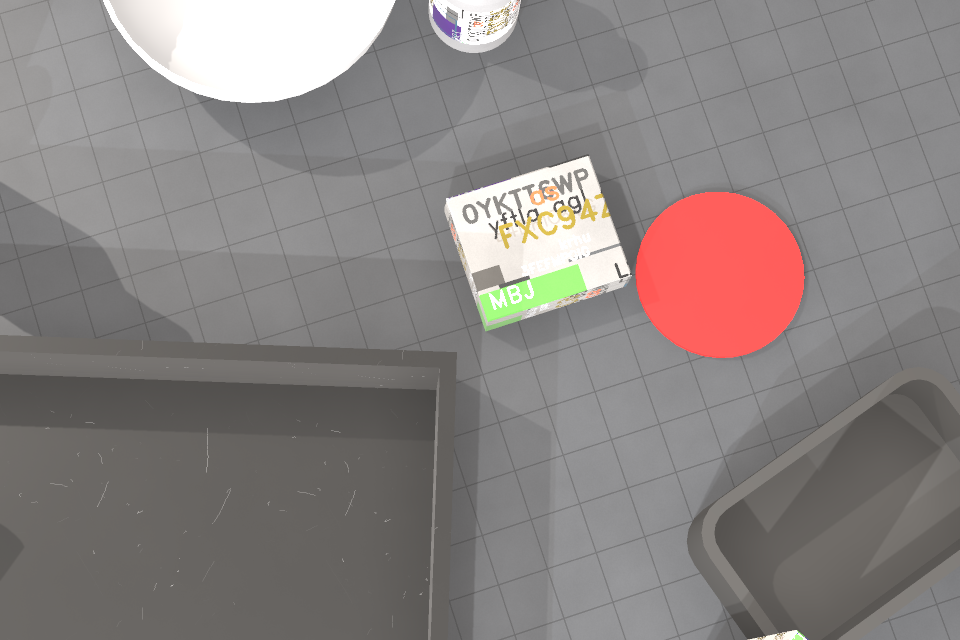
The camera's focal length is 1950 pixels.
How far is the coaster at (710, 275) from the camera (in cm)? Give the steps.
Actual span ≈ 9.7 cm
Edge pixels: (635, 275), (803, 275)
Span in pixels = 803 - 635 = 168 px
Distance = focal length · actual span / span in pixels = 1950 · 9.7 / 168 = 112.6 cm
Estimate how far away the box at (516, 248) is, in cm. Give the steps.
Actual span ≈ 8.8 cm
Edge pixels: (463, 266), (611, 218)
Span in pixels = √((611 - 463)² + (266 - 218)²) = 156 px
Distance = focal length · actual span / span in pixels = 1950 · 8.8 / 156 = 110.0 cm
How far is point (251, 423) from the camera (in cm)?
108.6
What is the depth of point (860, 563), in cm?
108.7
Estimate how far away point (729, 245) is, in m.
1.12
